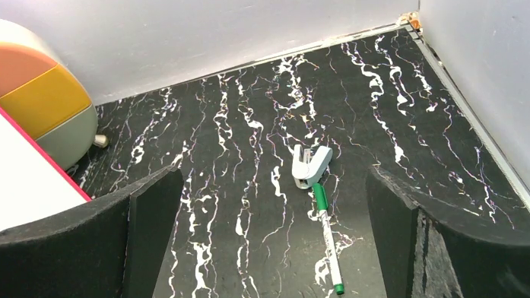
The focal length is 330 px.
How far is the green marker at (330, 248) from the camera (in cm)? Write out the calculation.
Physical size ~ 13.8 cm
Edge pixels: (317, 183), (340, 294)
Size in pixels = sqrt((340 - 317)**2 + (294 - 183)**2) = 113 px
Depth = focal length * physical size / size in pixels = 330 * 13.8 / 113 = 40.3 cm
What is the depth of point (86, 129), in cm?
55.9
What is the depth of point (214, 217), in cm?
45.7
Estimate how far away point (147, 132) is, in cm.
61.4
